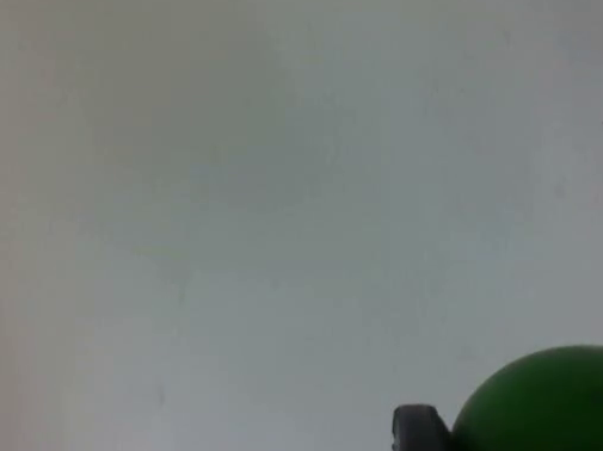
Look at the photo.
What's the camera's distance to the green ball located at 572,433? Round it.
Maybe 0.10 m.

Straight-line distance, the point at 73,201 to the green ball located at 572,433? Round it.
Best guess: 0.24 m.

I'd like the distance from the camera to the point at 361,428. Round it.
It's 0.31 m away.

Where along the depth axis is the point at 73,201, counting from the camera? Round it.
Somewhere near 0.30 m.

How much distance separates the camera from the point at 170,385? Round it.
0.31 m.

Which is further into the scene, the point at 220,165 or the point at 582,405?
My answer is the point at 220,165.

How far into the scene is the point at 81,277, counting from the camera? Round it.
I'd estimate 0.30 m.

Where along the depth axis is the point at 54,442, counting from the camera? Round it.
The camera is 0.31 m from the point at 54,442.

